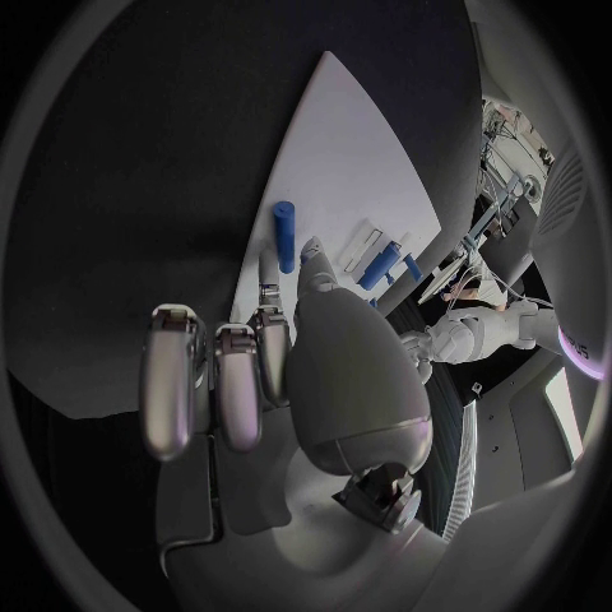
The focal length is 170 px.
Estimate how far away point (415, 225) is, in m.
0.224
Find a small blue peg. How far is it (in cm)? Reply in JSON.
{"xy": [286, 236], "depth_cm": 11.4}
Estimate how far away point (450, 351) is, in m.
0.306
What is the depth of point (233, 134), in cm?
6.7
